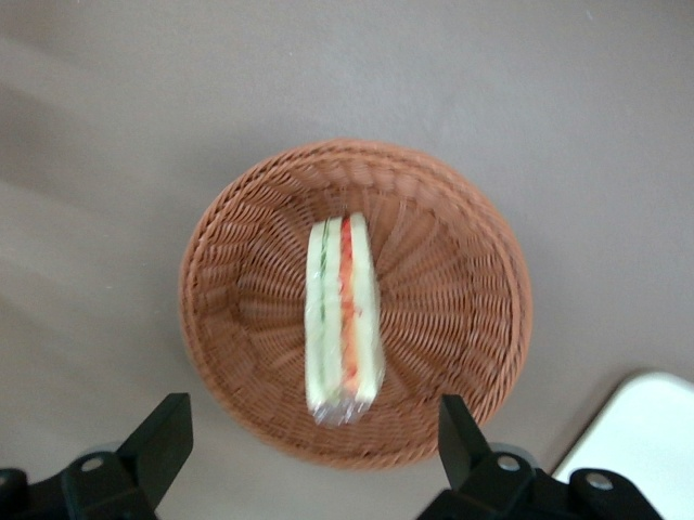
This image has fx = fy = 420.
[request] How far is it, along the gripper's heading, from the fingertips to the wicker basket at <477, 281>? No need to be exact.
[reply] Approximately 21 centimeters.
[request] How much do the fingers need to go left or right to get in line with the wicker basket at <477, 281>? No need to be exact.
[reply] That's 12 centimeters to the right.
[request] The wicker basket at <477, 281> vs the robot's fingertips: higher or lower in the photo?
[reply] The wicker basket at <477, 281> is higher in the photo.
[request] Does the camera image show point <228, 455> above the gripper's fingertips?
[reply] No.
